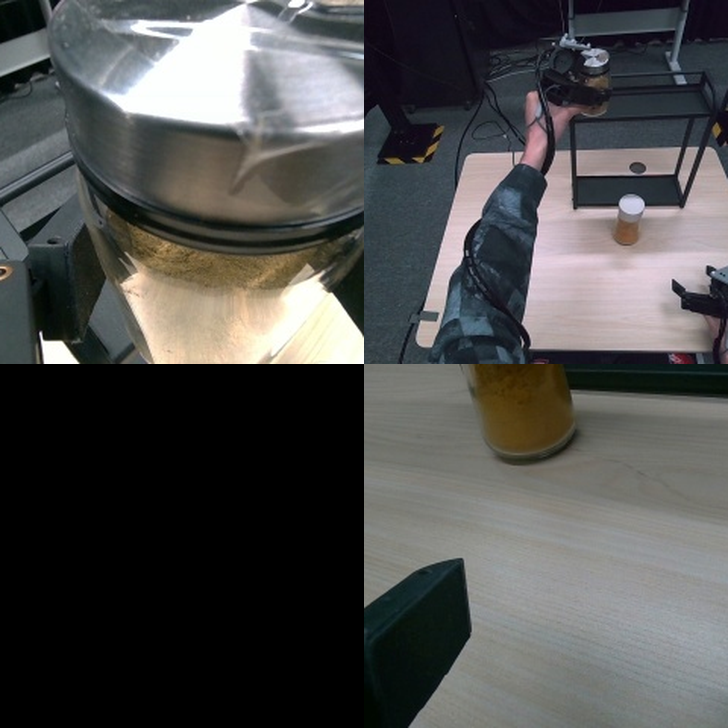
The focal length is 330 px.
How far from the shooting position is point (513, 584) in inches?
8.58

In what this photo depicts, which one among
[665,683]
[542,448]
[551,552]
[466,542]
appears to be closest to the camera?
[665,683]

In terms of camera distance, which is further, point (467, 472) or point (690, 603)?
point (467, 472)

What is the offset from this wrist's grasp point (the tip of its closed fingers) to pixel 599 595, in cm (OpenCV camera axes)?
(0.7, 2.1, 8.7)

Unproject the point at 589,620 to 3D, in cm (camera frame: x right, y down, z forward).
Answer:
(2.5, 4.3, 18.7)

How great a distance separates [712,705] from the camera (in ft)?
0.464

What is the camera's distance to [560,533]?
0.240m

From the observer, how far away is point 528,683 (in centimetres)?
17.1

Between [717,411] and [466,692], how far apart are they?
1.027 feet

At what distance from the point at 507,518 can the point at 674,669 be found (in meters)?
0.164

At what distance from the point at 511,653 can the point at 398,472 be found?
0.782ft

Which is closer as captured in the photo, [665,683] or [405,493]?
[665,683]

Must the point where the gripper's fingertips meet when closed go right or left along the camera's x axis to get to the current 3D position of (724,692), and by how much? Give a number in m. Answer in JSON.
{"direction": "right", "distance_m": 0.058}

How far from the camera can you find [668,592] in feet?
0.612

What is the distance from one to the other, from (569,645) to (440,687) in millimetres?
70

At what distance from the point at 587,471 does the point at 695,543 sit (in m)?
0.116

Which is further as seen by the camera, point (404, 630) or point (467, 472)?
point (467, 472)

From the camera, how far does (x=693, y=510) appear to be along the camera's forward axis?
0.223m

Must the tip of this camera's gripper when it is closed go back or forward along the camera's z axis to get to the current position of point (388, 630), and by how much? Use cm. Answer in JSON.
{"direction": "back", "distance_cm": 4.5}

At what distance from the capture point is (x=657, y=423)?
0.997 ft

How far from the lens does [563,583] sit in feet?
0.688

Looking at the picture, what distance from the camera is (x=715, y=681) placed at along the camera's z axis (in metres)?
0.148

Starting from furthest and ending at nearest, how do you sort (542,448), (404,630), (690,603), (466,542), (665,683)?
(542,448)
(466,542)
(690,603)
(665,683)
(404,630)

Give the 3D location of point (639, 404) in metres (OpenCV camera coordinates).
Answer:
(0.098, -0.149, 0.335)

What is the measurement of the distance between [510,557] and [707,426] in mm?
214

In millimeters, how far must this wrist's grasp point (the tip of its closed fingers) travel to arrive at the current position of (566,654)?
85

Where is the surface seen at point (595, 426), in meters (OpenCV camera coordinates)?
(0.050, -0.119, 0.325)
